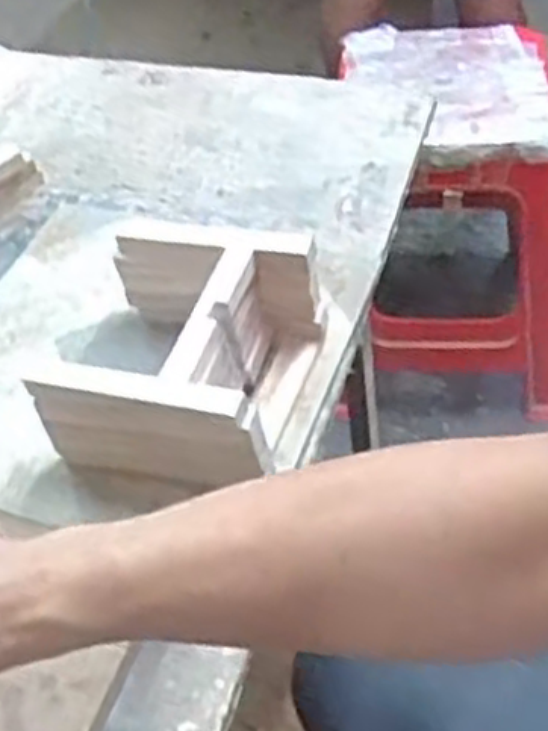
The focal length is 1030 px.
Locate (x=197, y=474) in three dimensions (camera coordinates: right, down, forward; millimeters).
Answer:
(-50, 70, 678)

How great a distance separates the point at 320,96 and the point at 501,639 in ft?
2.218

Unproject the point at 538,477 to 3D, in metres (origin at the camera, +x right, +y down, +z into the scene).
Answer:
(0.103, 0.043, 0.408)

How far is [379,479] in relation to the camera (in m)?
0.434

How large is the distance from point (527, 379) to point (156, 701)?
37.69 inches

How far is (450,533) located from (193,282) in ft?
1.278

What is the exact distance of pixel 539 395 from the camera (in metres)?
1.469

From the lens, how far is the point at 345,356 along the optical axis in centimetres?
78.2

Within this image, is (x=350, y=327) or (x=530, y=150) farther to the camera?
(x=530, y=150)

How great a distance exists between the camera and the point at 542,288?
138.4 cm

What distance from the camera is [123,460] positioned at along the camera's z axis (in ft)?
2.257

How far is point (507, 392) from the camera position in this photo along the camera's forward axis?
147.2cm

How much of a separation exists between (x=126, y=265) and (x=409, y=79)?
72.8 cm

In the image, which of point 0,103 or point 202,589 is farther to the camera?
point 0,103

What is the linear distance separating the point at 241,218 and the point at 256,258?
0.578ft

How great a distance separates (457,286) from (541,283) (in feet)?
1.560

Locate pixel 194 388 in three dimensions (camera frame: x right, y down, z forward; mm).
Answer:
(-49, 13, 640)

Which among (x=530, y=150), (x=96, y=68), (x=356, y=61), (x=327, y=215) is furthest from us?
(x=356, y=61)

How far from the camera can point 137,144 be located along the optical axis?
0.977 meters

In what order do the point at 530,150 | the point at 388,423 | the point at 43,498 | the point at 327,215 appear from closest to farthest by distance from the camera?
the point at 43,498 < the point at 327,215 < the point at 530,150 < the point at 388,423

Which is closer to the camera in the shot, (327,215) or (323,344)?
(323,344)

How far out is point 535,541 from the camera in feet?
1.329

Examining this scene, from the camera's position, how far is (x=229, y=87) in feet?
3.312
